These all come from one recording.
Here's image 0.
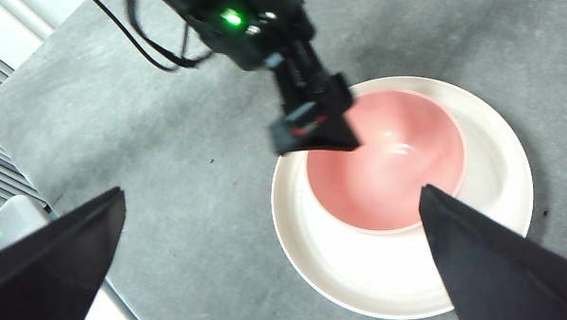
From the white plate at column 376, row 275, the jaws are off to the left as seen in the photo.
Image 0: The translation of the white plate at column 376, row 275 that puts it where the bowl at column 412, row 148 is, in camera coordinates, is 4.0 centimeters to the right, 9.2 centimeters up and 3.9 centimeters forward.
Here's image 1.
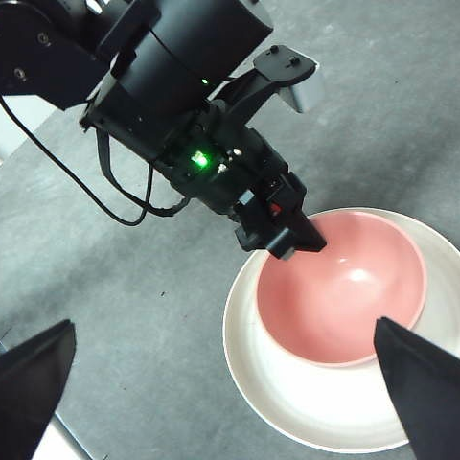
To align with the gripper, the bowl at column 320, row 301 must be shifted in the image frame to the left.
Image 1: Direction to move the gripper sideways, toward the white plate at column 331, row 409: right.
